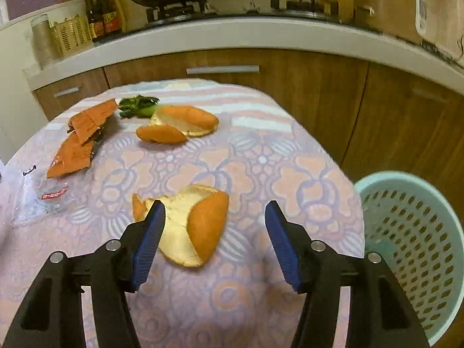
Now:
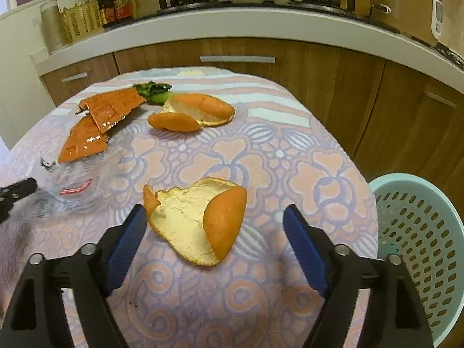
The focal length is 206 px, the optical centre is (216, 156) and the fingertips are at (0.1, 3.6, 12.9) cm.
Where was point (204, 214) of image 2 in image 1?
[188, 219]
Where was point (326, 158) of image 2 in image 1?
[309, 162]
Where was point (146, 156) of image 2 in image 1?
[136, 167]
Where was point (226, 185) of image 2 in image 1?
[209, 191]
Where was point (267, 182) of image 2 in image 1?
[251, 187]
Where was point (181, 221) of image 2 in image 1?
[169, 227]
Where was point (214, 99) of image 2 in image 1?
[199, 111]
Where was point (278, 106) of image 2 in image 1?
[261, 114]
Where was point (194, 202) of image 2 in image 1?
[180, 209]
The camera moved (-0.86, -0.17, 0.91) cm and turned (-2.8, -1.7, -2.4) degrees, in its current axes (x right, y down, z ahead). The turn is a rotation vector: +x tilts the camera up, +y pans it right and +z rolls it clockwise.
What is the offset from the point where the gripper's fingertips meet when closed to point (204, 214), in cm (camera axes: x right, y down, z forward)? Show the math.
In image 1: (188, 219)
Lens distortion: too large to triangulate
Depth ≈ 11.7 cm
Right of the camera = (x - centre x) × depth / focal length = (204 - 216) × 11.7 / 206 = -0.7 cm
Down from the camera = (y - centre y) × depth / focal length = (214 - 156) × 11.7 / 206 = 3.3 cm
From the fingertips = (right, down, depth) - fingertips = (-0.7, 3.3, 11.7) - (0.1, 3.6, 12.9) = (-0.8, -0.3, -1.2) cm
Between the fingers? yes
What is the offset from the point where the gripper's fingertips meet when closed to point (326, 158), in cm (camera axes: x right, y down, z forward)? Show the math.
In image 1: (309, 162)
Lens distortion: too large to triangulate
Depth ≈ 18.1 cm
Right of the camera ≈ 10.7 cm
Down from the camera ≈ 0.2 cm
From the fingertips = (right, down, depth) - fingertips = (10.7, 0.2, 18.1) - (0.1, 3.6, 12.9) = (10.6, -3.4, 5.2) cm
Between the fingers? no
